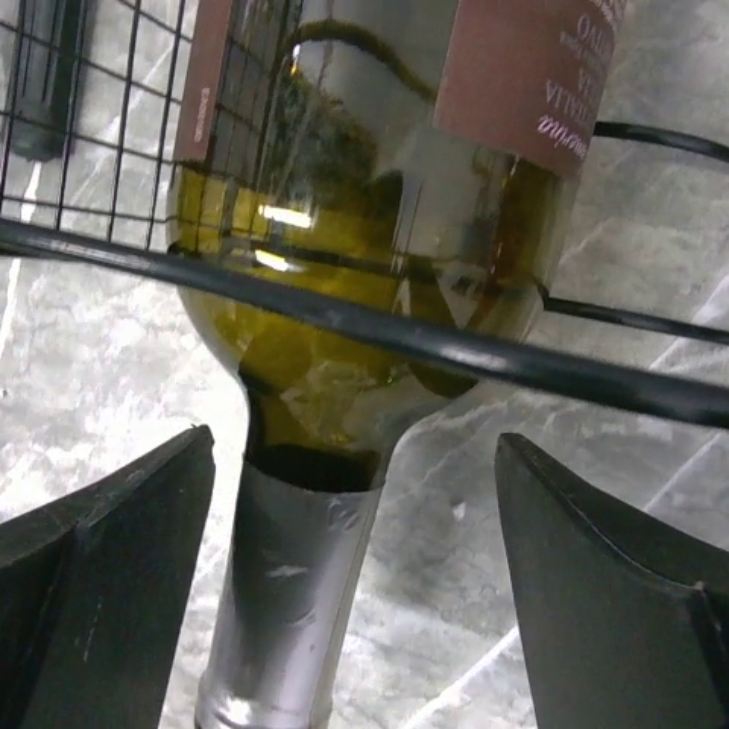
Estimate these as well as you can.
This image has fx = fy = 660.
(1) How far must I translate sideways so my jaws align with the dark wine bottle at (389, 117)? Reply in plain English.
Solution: 8 mm to the right to line up with the dark wine bottle at (389, 117).
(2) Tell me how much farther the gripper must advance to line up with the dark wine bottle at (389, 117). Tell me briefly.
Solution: Something like 7 mm.
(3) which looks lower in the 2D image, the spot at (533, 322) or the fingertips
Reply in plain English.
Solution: The fingertips are lower in the 2D image.
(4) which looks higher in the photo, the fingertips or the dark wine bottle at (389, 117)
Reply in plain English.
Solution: In the photo, the dark wine bottle at (389, 117) appears higher than the fingertips.
